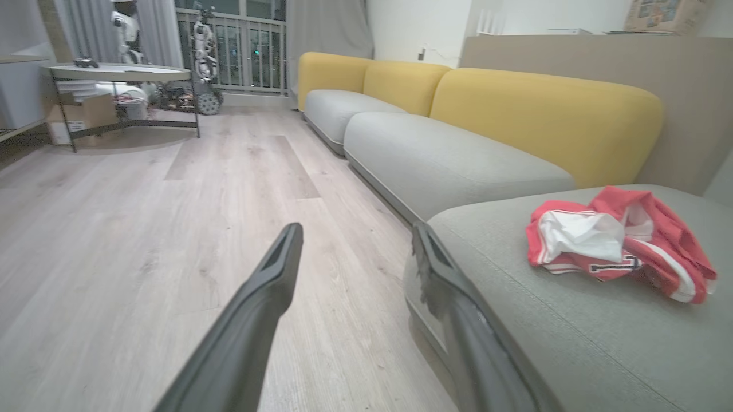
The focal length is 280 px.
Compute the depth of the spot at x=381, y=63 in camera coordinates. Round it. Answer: The range from the camera to the spot at x=381, y=63 is 263 cm.
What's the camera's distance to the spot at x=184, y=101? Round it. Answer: The distance between the lens and the spot at x=184, y=101 is 276 cm.
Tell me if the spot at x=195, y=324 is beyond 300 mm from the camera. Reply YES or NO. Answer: YES.
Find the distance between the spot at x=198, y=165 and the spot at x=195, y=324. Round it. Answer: The spot at x=195, y=324 lies at a distance from the spot at x=198, y=165 of about 117 cm.
